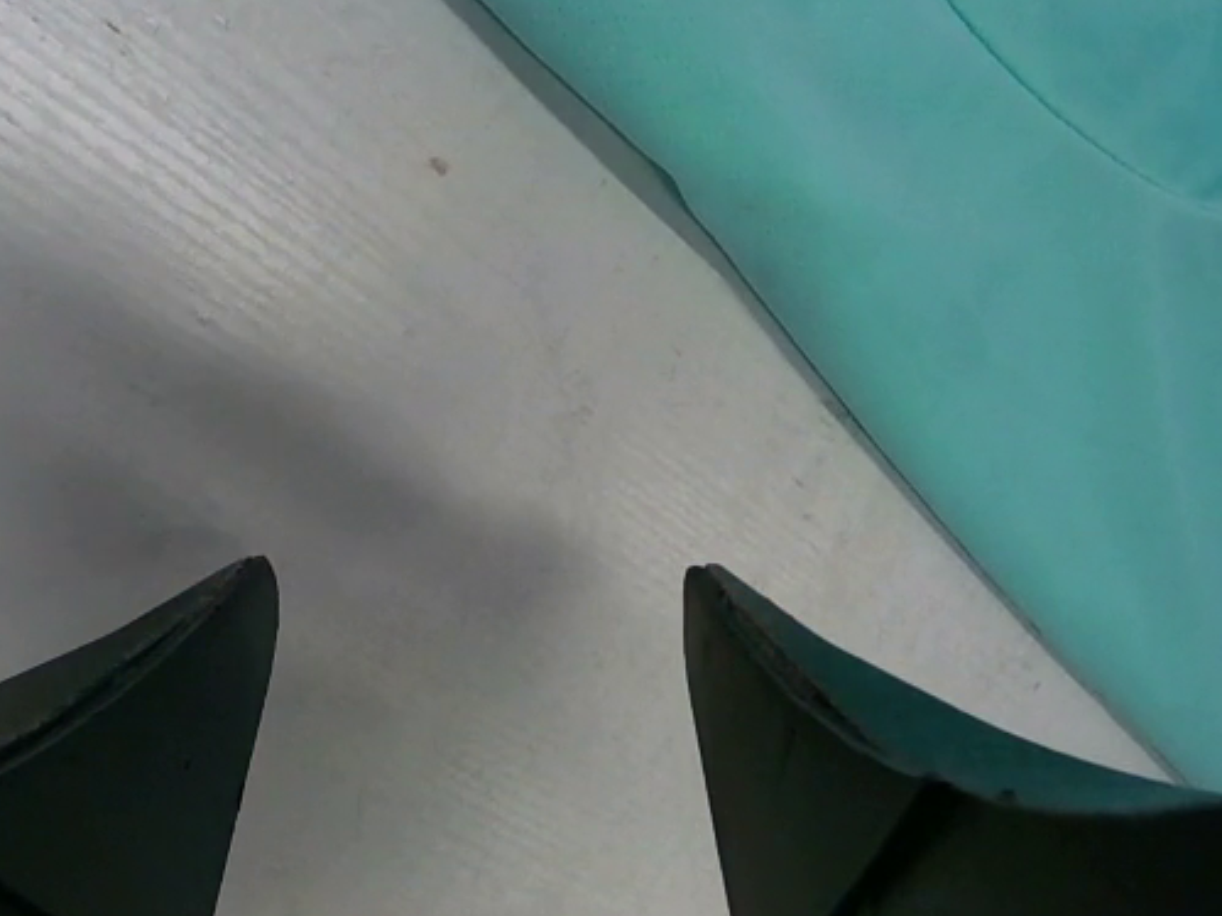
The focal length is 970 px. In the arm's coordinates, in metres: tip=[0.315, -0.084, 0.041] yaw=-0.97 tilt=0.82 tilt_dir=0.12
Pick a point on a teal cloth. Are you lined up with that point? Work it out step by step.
Teal cloth: at (1010, 189)
Where the gripper would land, going straight down: (420, 539)
Offset right in the picture ≈ 0.137 m
Offset up in the picture ≈ 0.067 m
Picture right, in the arm's axes = (cos(yaw), sin(yaw)) = (cos(-0.97), sin(-0.97)) = (0.565, -0.825)
Picture up, in the arm's axes = (-sin(yaw), cos(yaw)) = (0.825, 0.565)
Move = offset right × picture right + offset up × picture up = 0.137 × (0.565, -0.825) + 0.067 × (0.825, 0.565) = (0.133, -0.075) m
New position = tip + move = (0.315, -0.084) + (0.133, -0.075) = (0.448, -0.159) m
Distance to move = √(0.133² + (-0.075)²) = 0.153 m
Lined up (within 0.02 m)? 0.153 ≥ 0.02, so no
